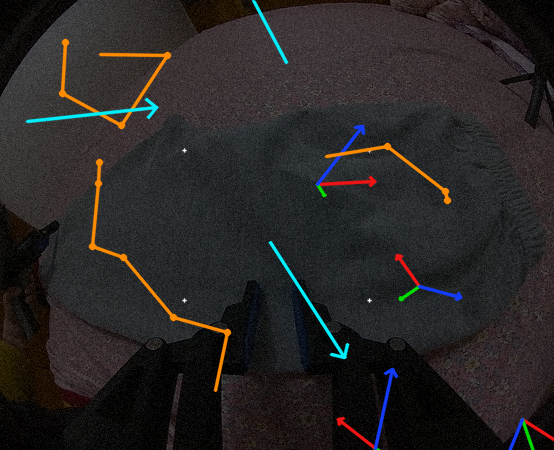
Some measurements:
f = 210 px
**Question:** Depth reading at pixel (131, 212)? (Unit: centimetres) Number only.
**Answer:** 16.1

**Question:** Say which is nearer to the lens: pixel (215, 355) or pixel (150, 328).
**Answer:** pixel (215, 355)

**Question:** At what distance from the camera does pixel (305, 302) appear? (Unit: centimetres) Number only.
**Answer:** 9.5

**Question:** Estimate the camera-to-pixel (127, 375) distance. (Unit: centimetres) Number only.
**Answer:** 4.8

